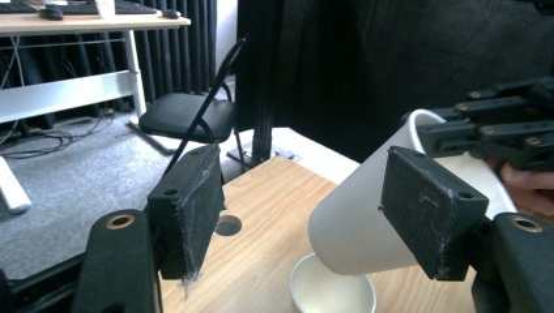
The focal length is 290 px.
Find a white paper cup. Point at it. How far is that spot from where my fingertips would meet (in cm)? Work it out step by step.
Where the fingertips would meet: at (301, 176), depth ≈ 11.4 cm
White paper cup: at (325, 291), depth ≈ 32.1 cm
Ahead = object depth - fingertip depth = 32.1 - 11.4 = 20.7 cm
Right of the fingertips ≈ 4.6 cm
Down from the fingertips ≈ 14.5 cm
Straight-line distance = sqrt(ahead^2 + right^2 + down^2) = sqrt(20.7^2 + 4.6^2 + 14.5^2) = 25.7 cm
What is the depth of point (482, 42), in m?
0.992
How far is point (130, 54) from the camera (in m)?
1.612
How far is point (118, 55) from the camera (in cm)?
184.7
